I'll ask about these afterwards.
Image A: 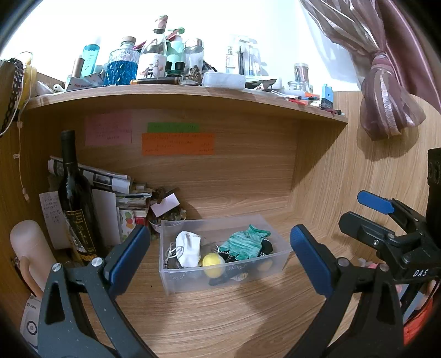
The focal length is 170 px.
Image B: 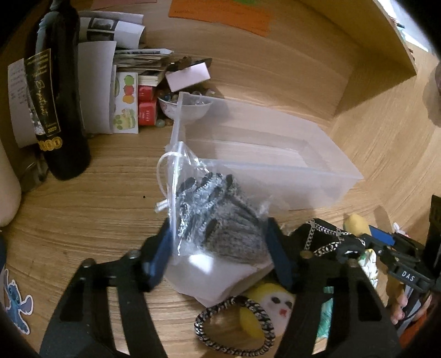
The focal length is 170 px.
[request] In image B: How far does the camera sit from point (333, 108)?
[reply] about 0.422m
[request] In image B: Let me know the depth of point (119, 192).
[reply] about 0.170m
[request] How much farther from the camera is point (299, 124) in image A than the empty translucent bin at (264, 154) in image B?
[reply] 0.260m
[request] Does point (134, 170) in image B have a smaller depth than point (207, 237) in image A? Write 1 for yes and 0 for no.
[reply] 1
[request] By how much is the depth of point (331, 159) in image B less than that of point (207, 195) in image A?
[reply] 0.285m
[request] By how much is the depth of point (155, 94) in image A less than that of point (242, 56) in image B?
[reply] 0.079m
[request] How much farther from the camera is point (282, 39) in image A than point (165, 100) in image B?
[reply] 0.199m
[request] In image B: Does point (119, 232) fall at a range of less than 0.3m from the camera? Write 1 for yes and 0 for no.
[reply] 1
